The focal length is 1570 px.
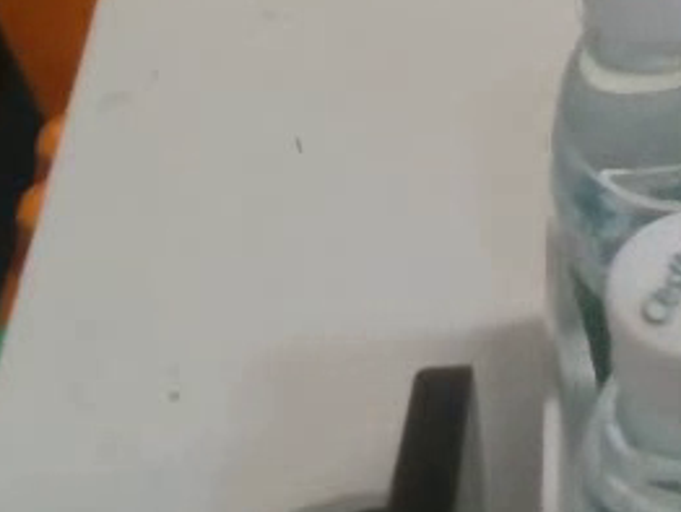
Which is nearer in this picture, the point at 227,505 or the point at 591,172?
the point at 591,172

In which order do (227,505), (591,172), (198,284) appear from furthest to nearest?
1. (198,284)
2. (227,505)
3. (591,172)

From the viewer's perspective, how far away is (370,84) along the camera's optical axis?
573mm

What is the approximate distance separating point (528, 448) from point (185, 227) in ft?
0.503

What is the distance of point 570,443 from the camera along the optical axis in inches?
14.36

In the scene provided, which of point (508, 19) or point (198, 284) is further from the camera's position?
point (508, 19)

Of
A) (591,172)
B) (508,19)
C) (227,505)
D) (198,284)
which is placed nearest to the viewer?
(591,172)

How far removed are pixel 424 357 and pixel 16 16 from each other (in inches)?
19.78

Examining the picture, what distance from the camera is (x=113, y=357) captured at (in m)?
0.515

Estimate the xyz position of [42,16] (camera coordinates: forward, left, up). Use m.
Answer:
(0.911, 0.167, 0.136)

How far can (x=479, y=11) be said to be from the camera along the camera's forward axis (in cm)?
58.7

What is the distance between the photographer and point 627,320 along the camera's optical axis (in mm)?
240

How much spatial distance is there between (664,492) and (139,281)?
0.303 m

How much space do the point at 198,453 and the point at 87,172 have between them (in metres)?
0.135

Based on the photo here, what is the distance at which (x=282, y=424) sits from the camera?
1.584 ft

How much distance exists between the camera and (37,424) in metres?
0.504

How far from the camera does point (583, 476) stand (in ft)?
0.915

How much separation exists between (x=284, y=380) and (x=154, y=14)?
0.640ft

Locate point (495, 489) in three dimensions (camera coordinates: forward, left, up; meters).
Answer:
(0.451, -0.044, -0.066)

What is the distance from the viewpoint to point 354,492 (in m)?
0.461

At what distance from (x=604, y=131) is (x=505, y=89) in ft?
0.777

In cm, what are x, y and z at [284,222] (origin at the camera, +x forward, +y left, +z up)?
(53.7, 1.9, 1.1)

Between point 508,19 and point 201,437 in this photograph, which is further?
point 508,19
